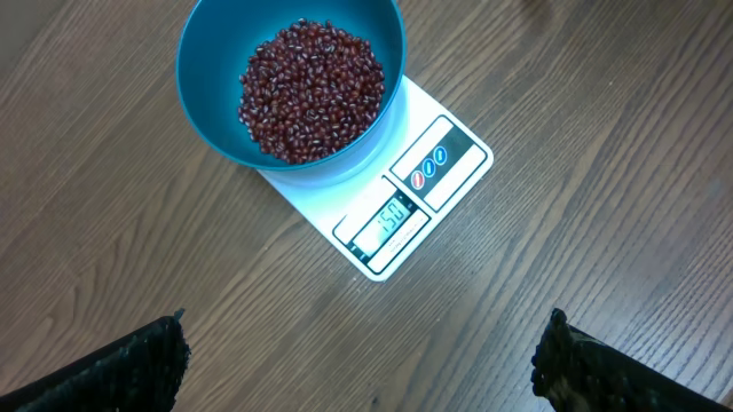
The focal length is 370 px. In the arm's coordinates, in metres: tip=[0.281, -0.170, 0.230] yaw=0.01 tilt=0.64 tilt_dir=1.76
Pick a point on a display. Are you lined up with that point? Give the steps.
Display: at (393, 215)
Where the gripper would land if it went straight down: (402, 290)
Gap right in the picture ≈ -0.006 m
Gap up in the picture ≈ 0.064 m
Picture right, in the arm's axes = (cos(yaw), sin(yaw)) = (cos(0.01), sin(0.01)) = (1.000, 0.010)
Picture up, in the arm's axes = (-sin(yaw), cos(yaw)) = (-0.010, 1.000)
Move = gap right × picture right + gap up × picture up = -0.006 × (1.000, 0.010) + 0.064 × (-0.010, 1.000) = (-0.007, 0.064) m
New position = tip + move = (0.281, -0.170) + (-0.007, 0.064) = (0.274, -0.106) m
Length of the move = √((-0.007)² + 0.064²) = 0.064 m
Lined up (within 0.02 m)? 0.064 ≥ 0.02, so no
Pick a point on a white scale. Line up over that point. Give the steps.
White scale: at (375, 198)
Where the gripper would land if it went straight down: (402, 290)
Gap right in the picture ≈ -0.022 m
Gap up in the picture ≈ 0.078 m
Picture right, in the arm's axes = (cos(yaw), sin(yaw)) = (cos(0.01), sin(0.01)) = (1.000, 0.010)
Picture up, in the arm's axes = (-sin(yaw), cos(yaw)) = (-0.010, 1.000)
Move = gap right × picture right + gap up × picture up = -0.022 × (1.000, 0.010) + 0.078 × (-0.010, 1.000) = (-0.023, 0.078) m
New position = tip + move = (0.281, -0.170) + (-0.023, 0.078) = (0.258, -0.092) m
Length of the move = √((-0.023)² + 0.078²) = 0.081 m
Lined up before moving (within 0.02 m)? 0.081 ≥ 0.02, so no
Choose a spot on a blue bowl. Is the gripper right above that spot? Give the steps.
Blue bowl: at (230, 24)
Where the gripper would land if it went straight down: (402, 290)
Gap right in the picture ≈ -0.134 m
Gap up in the picture ≈ 0.213 m
Picture right, in the arm's axes = (cos(yaw), sin(yaw)) = (cos(0.01), sin(0.01)) = (1.000, 0.010)
Picture up, in the arm's axes = (-sin(yaw), cos(yaw)) = (-0.010, 1.000)
Move = gap right × picture right + gap up × picture up = -0.134 × (1.000, 0.010) + 0.213 × (-0.010, 1.000) = (-0.136, 0.212) m
New position = tip + move = (0.281, -0.170) + (-0.136, 0.212) = (0.145, 0.042) m
Length of the move = √((-0.136)² + 0.212²) = 0.252 m
Lined up (within 0.02 m)? 0.252 ≥ 0.02, so no
